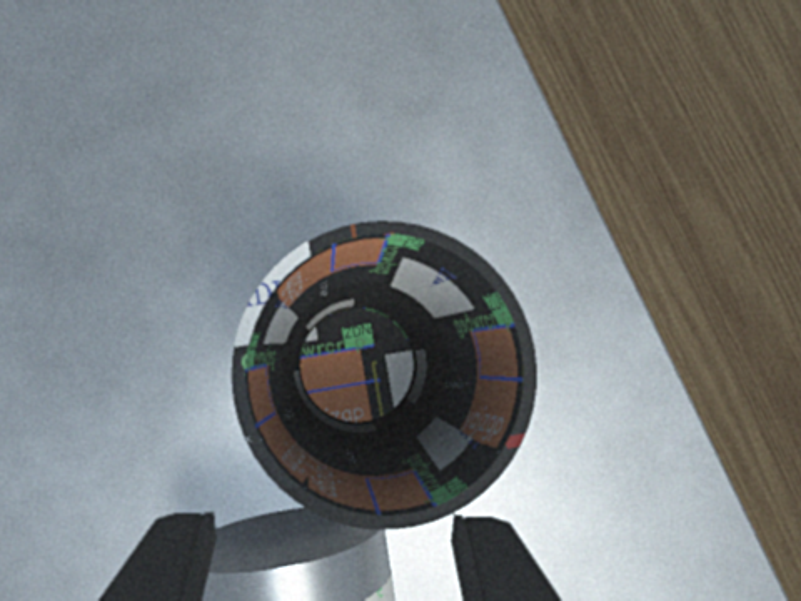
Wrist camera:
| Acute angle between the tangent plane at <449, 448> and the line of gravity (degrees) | 7 |
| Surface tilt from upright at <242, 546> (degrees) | 0 |
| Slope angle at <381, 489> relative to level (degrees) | 83 |
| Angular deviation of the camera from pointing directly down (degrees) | 9 |
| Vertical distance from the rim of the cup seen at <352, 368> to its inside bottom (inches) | 3.5 |
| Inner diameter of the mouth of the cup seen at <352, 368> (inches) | 2.5 |
